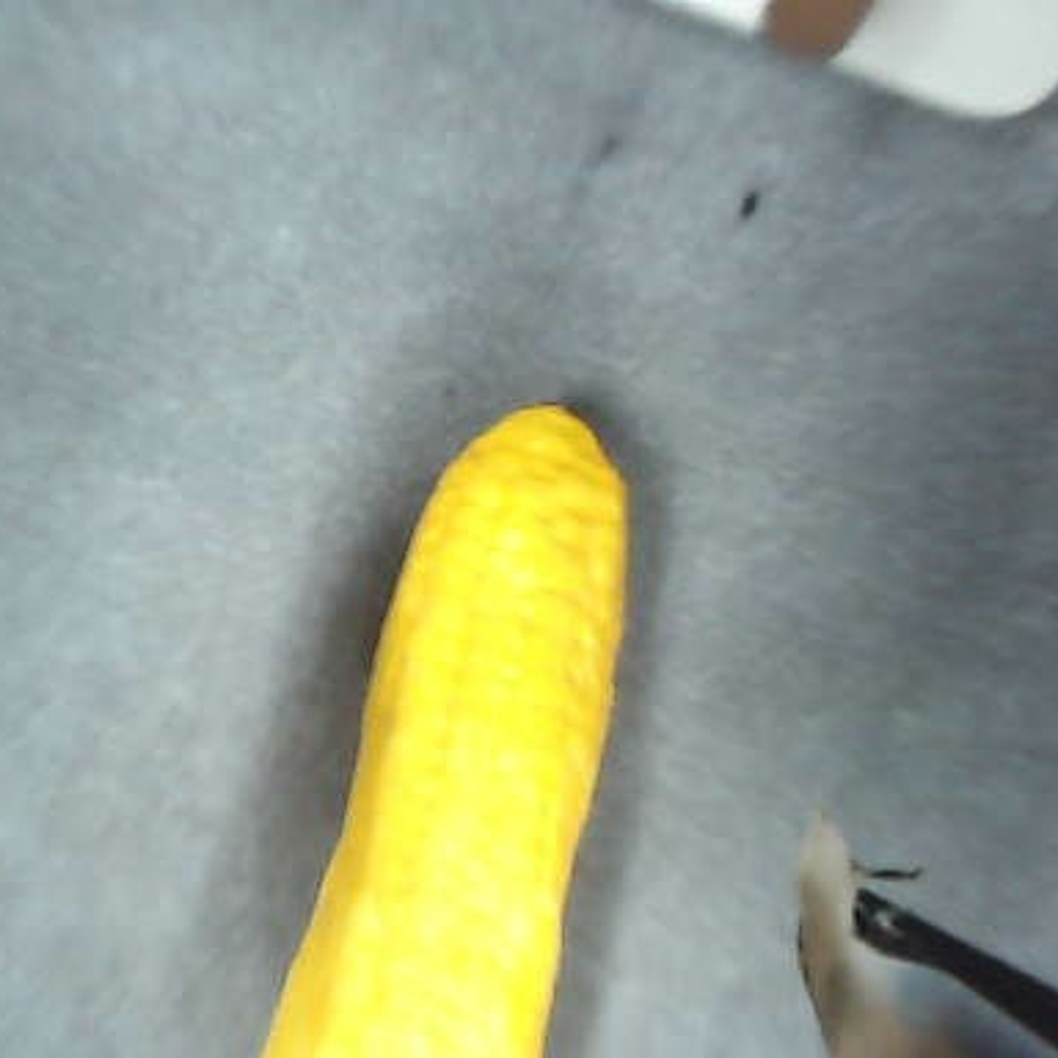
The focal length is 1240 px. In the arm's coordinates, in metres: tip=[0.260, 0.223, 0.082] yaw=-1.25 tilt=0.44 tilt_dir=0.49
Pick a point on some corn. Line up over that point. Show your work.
Corn: pixel (469, 880)
Going straight down, the gripper lands at: (396, 864)
Gap right in the picture ≈ 0.010 m
Gap up in the picture ≈ -0.001 m
Picture right, in the arm's axes = (cos(yaw), sin(yaw)) = (cos(-1.25), sin(-1.25)) = (0.315, -0.949)
Picture up, in the arm's axes = (-sin(yaw), cos(yaw)) = (0.949, 0.315)
Move = gap right × picture right + gap up × picture up = 0.010 × (0.315, -0.949) + (-0.001) × (0.949, 0.315) = (0.002, -0.010) m
Target = tip + move = (0.260, 0.223) + (0.002, -0.010) = (0.262, 0.213) m
Length of the move = √(0.002² + (-0.010)²) = 0.010 m
Lined up already (within 0.02 m)? 0.010 < 0.02, so yes
